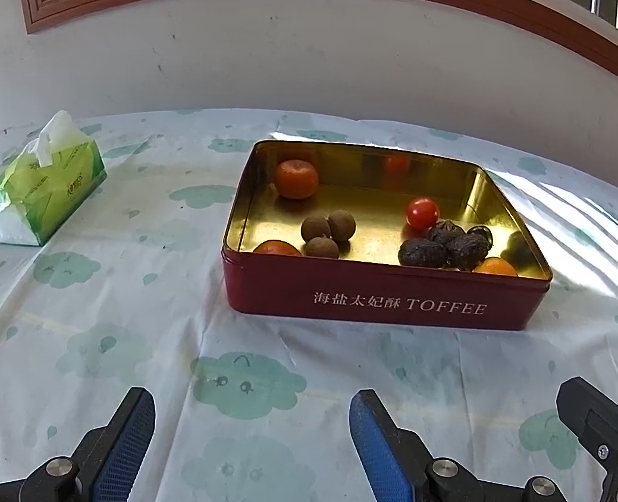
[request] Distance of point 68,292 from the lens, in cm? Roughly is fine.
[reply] about 24 centimetres
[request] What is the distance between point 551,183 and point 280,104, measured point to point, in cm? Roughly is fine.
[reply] about 50 centimetres
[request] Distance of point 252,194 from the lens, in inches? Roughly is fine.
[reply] about 14 inches
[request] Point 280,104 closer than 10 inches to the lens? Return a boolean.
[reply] false
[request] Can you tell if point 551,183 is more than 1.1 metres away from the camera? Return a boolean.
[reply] false
